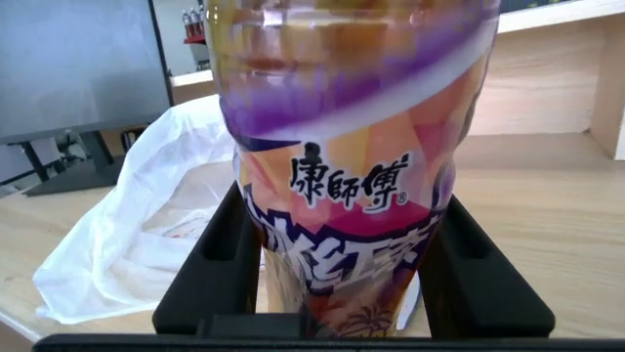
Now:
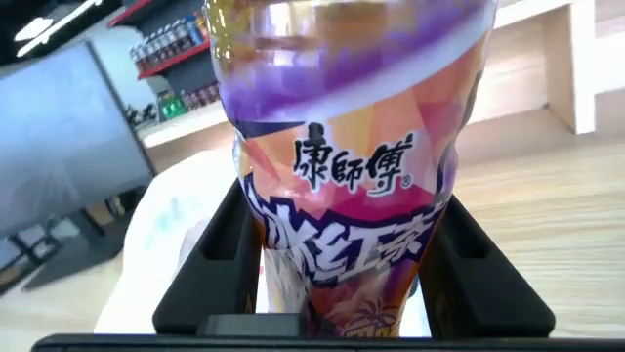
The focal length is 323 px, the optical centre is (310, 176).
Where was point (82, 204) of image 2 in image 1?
[99, 127]
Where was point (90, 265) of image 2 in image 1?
[90, 186]
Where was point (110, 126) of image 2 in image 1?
[144, 57]
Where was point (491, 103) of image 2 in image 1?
[529, 117]
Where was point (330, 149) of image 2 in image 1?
moved
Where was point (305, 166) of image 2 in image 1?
moved
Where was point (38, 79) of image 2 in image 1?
out of view
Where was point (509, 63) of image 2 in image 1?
[558, 77]
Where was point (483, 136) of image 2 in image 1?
[512, 150]
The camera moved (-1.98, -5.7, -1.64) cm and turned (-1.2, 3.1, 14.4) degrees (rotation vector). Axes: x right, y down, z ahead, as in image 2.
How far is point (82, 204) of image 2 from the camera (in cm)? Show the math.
Same point in image 1: (99, 127)
Lens distortion: small
Without the rotation = (99, 127) rotated by (1.2, -3.1, -14.4) degrees = (66, 177)
Disparity in y = 177 - 204 = -27 px
Pixels from centre = 177 - 176 = 1 px
Depth = (focal length · move down - pixels from centre · move ahead) / disparity = (323 · (-5.7) - 1 · (-1.64)) / (-27) = (-1841.1 - (-1.64)) / (-27) = -1839.46 / (-27) = 68.1 cm
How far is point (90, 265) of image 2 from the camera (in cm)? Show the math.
Same point in image 1: (90, 186)
Lens distortion: small
Without the rotation = (90, 186) rotated by (1.2, -3.1, -14.4) degrees = (73, 238)
Disparity in y = 238 - 265 = -27 px
Pixels from centre = 238 - 176 = 62 px
Depth = (focal length · move down - pixels from centre · move ahead) / disparity = (323 · (-5.7) - 62 · (-1.64)) / (-27) = (-1841.1 - (-101.68)) / (-27) = -1739.42 / (-27) = 64.4 cm
